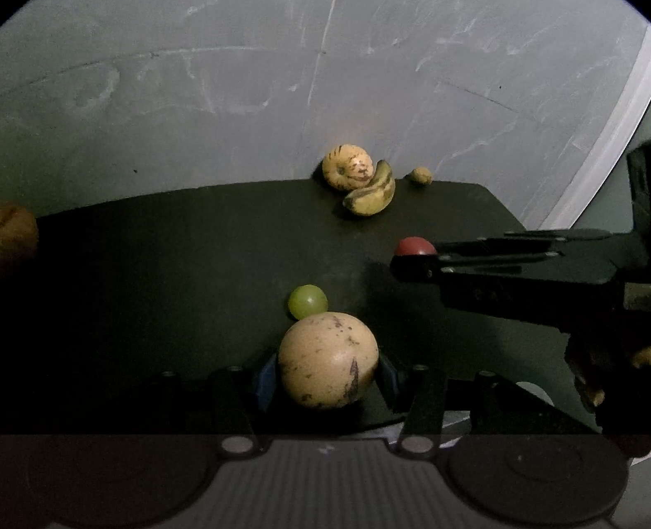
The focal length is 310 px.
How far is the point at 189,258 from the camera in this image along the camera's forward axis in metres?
0.256

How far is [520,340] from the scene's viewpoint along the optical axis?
26.1 cm

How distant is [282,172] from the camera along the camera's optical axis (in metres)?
0.365

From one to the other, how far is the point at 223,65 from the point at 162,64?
61 mm

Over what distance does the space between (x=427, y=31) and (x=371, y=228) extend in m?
0.251

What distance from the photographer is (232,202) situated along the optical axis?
1.056 feet

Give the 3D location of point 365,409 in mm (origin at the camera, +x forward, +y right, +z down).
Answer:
(192, 27, 97)

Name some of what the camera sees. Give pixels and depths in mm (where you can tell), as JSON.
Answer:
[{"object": "pale round speckled fruit", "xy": [327, 359], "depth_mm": 127}, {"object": "small walnut-like fruit", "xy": [420, 175], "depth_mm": 418}, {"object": "green grape", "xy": [308, 301], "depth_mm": 218}, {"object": "spotted banana", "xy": [372, 192], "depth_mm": 323}, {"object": "striped round fruit", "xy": [348, 165], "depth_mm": 338}, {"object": "brown round fruit", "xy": [14, 234]}]

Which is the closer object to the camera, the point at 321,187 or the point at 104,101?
the point at 104,101

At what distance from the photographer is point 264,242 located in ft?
0.943

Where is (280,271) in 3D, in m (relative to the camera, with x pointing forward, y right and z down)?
(0.266, -0.039, 0.006)

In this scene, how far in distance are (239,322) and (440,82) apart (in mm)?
366

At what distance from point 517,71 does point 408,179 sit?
25.8cm

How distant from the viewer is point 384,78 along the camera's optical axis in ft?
1.015

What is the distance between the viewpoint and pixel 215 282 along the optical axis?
0.244 metres

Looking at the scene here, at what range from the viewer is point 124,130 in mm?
252

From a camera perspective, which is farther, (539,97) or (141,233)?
(539,97)

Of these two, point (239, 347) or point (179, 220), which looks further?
point (179, 220)
